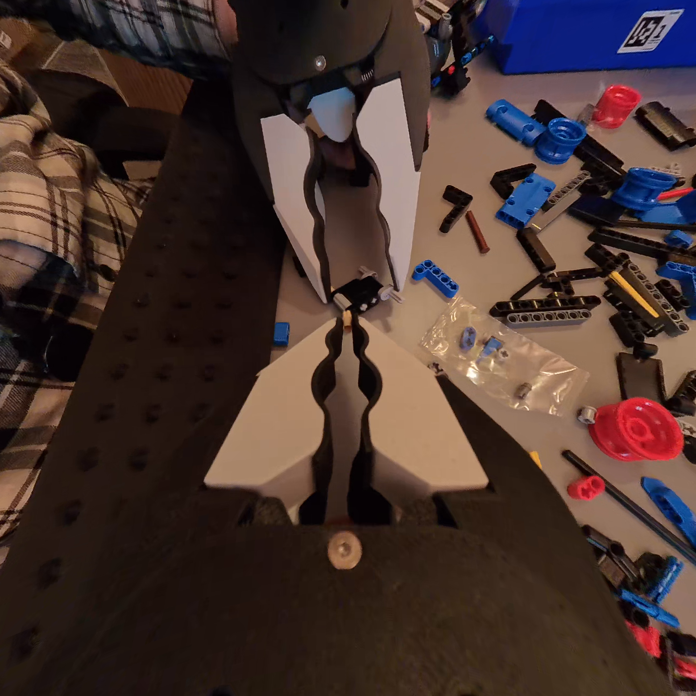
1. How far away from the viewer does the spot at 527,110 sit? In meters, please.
approximately 0.289 m
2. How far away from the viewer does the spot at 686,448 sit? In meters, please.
approximately 0.160 m
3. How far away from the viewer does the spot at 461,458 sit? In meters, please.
approximately 0.069 m
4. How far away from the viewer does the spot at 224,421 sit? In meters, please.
approximately 0.078 m
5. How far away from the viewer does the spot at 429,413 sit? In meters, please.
approximately 0.081 m
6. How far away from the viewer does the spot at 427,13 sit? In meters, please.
approximately 0.259 m
